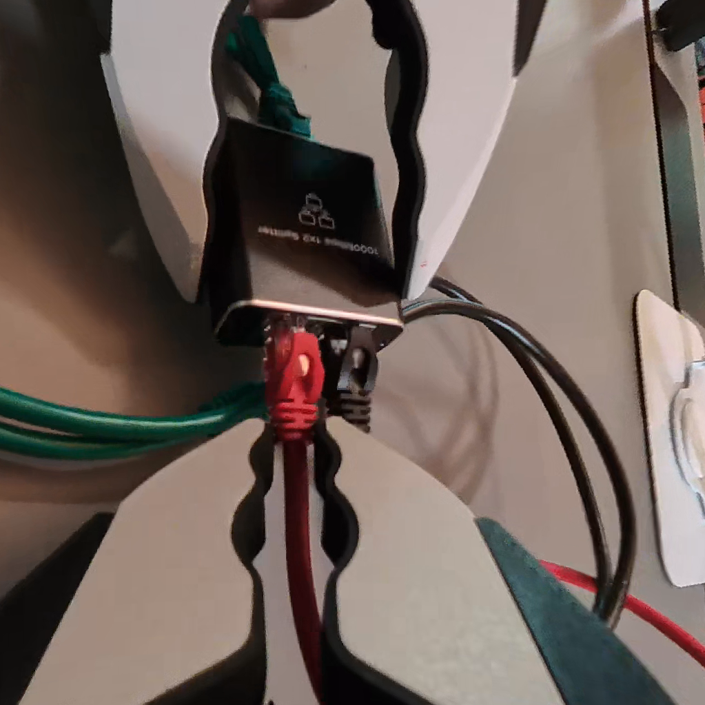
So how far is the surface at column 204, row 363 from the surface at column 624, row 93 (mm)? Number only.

507

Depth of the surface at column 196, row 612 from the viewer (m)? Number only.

0.070

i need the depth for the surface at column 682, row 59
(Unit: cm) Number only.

73.1

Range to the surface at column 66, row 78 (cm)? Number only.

16.0

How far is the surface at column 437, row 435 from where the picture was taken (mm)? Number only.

244

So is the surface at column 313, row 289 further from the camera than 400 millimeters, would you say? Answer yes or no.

no

